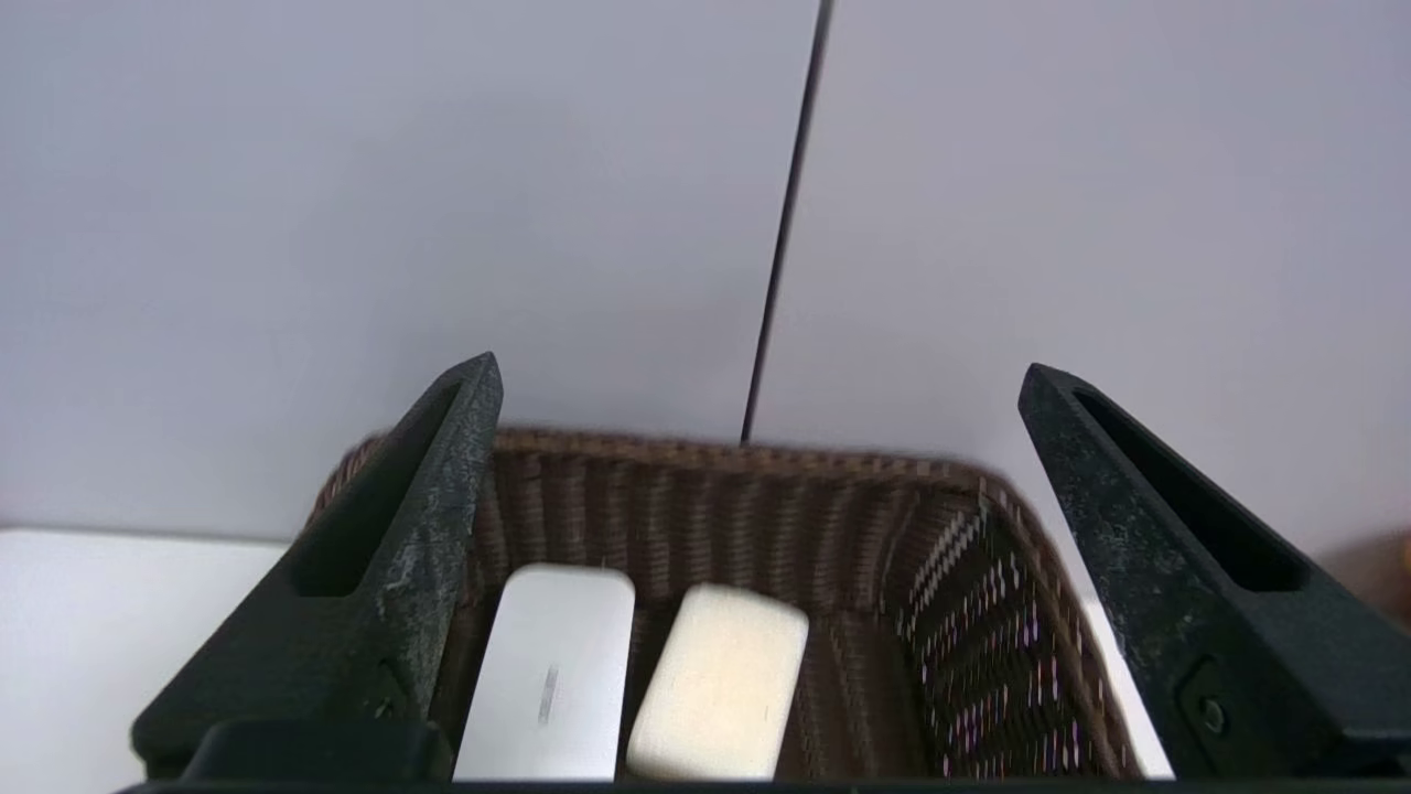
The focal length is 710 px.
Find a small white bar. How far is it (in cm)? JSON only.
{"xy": [722, 685], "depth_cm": 30.6}
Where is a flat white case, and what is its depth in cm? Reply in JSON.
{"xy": [551, 674], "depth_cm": 29.9}
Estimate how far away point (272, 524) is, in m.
0.37
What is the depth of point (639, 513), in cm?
32.8
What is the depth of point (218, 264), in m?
0.26
